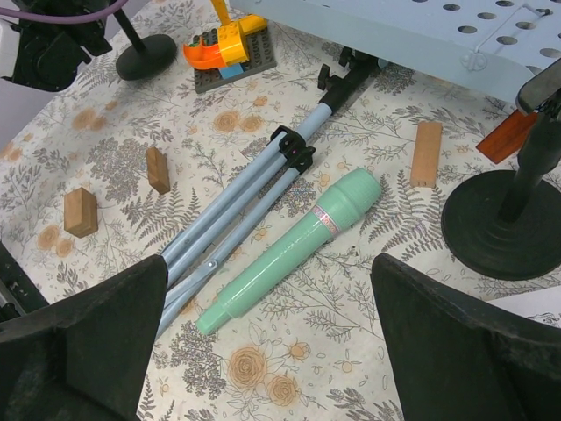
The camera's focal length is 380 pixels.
<question>I need to know: is the point at <502, 285> over 600 mm from the camera?</question>
<answer>no</answer>
<question>If you measured straight from the point at <502, 285> to the point at <500, 65> with a ruler, what would you get? Tell me briefly.</question>
<answer>Roughly 189 mm.</answer>
<question>From the camera, how far is the point at <448, 318>? Tell me briefly.</question>
<answer>Its depth is about 85 mm.</answer>
<question>Give me the depth of the point at <554, 171>. Tell me briefly.</question>
<answer>Maybe 375 mm.</answer>
